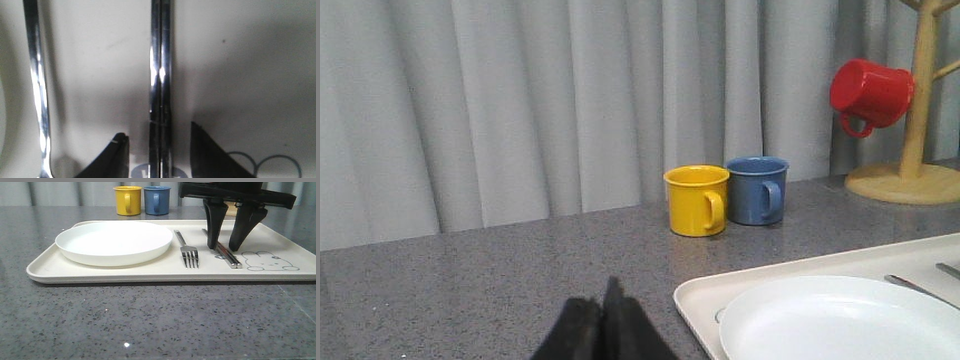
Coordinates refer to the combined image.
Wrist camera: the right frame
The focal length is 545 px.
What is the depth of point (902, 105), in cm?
67.8
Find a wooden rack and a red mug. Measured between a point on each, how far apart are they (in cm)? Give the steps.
Wooden rack: pixel (918, 103), depth ~ 70.4 cm
Red mug: pixel (870, 94), depth ~ 67.4 cm
Offset in the image plane ~ 7.6 cm
Depth offset = 70.4 - 67.4 = 3.0 cm
Straight-line distance = sqrt(offset in the image plane**2 + depth offset**2) = sqrt(7.6**2 + 3.0**2) = 8.2 cm
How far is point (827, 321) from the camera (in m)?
0.461
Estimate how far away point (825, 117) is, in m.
0.799
